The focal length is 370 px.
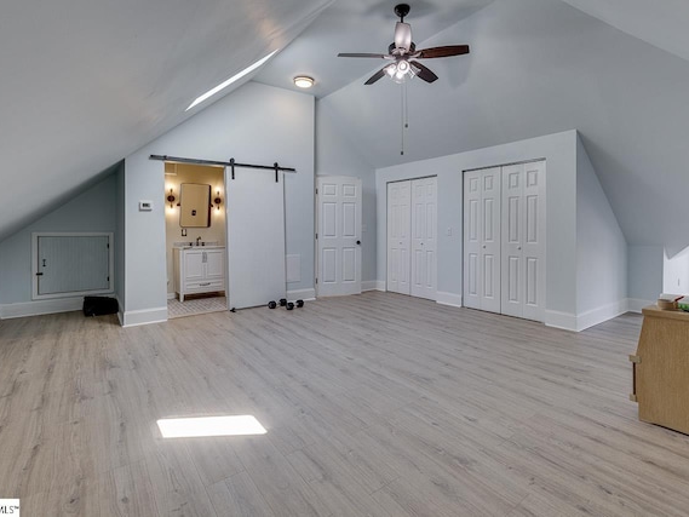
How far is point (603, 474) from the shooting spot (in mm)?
1703

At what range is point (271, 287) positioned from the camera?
5.65 meters

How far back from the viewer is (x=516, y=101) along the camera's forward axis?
4155 mm

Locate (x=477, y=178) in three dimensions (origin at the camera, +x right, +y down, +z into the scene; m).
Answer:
(1.93, -1.15, 5.25)

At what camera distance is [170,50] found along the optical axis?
1.65 metres

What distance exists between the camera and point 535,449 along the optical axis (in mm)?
1904

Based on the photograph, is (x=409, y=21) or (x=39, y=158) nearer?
(x=39, y=158)

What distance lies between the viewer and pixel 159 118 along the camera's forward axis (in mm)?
3266

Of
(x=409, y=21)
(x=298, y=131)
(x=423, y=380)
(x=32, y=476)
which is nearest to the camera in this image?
(x=32, y=476)

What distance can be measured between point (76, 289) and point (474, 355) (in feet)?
18.2

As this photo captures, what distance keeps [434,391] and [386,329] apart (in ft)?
5.45

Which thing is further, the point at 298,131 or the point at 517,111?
the point at 298,131

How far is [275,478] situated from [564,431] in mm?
1627

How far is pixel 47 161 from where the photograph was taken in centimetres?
235

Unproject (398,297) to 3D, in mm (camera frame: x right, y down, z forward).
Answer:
(951, 673, 6339)

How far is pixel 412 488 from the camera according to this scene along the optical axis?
162 centimetres

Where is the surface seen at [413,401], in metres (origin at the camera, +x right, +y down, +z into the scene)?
(0.47, 0.97, 2.47)

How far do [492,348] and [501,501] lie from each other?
2.18 meters

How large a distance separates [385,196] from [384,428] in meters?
5.21

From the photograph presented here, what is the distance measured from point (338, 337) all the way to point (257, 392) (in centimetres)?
146

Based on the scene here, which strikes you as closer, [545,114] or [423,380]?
[423,380]

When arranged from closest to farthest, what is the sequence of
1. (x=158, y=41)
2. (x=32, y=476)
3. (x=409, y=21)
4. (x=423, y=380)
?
(x=158, y=41)
(x=32, y=476)
(x=423, y=380)
(x=409, y=21)

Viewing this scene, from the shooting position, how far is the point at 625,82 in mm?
3355
